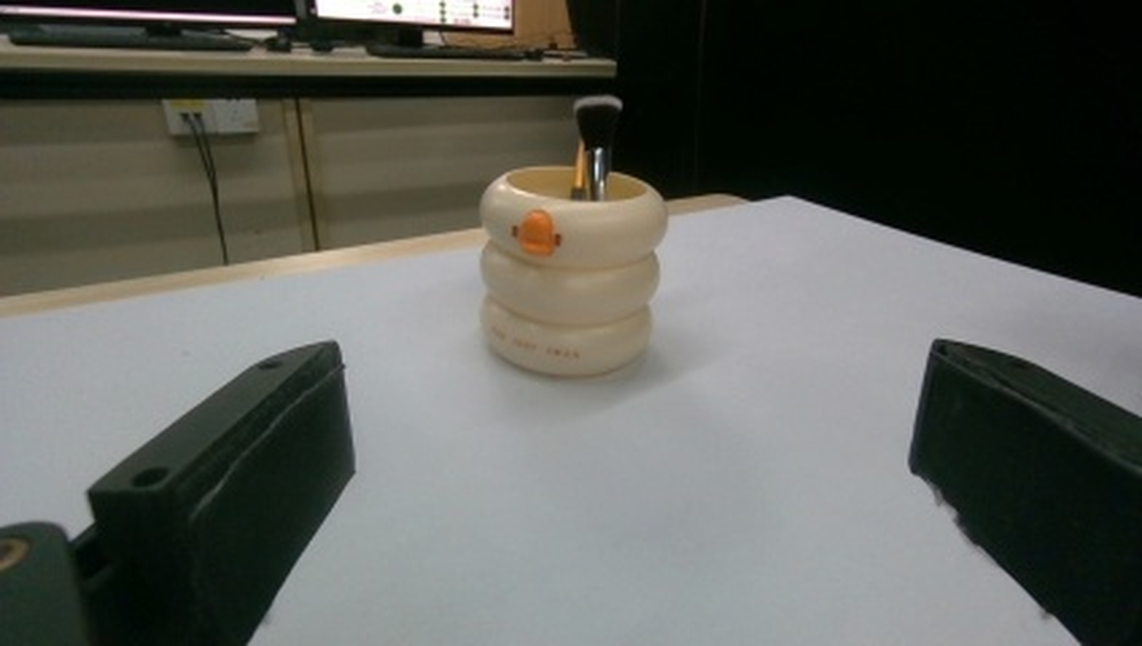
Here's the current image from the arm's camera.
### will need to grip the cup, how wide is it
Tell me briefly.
The estimated width of the cup is 9.5 cm.

